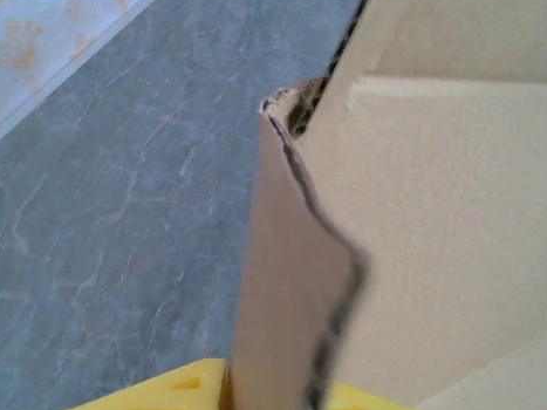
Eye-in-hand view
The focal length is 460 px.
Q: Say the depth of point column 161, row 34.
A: It's 47.5 centimetres away.
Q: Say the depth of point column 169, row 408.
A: It's 6.9 centimetres away.
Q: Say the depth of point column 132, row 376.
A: It's 29.9 centimetres away.
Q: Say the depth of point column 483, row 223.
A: It's 18.4 centimetres away.
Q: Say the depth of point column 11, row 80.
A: It's 39.6 centimetres away.
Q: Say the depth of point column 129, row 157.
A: It's 38.9 centimetres away.
